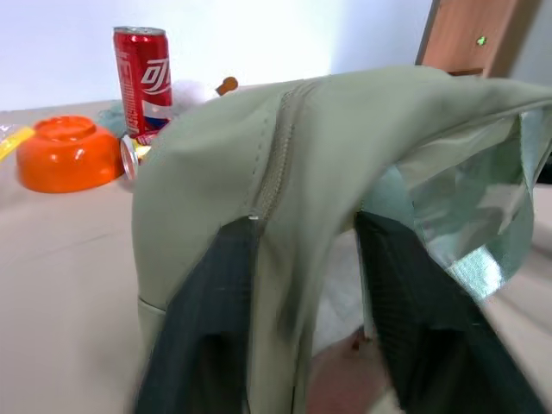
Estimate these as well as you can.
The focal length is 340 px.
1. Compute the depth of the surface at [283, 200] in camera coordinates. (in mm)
Roughly 103 millimetres.
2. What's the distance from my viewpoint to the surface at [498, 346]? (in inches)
Estimated at 2.5 inches.
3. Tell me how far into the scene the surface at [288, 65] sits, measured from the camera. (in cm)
Somewhere near 79.0 centimetres.
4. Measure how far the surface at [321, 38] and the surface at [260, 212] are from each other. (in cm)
About 81.8 centimetres.
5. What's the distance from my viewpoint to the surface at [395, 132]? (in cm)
10.2 centimetres from the camera.
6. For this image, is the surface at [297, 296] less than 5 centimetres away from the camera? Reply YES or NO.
NO
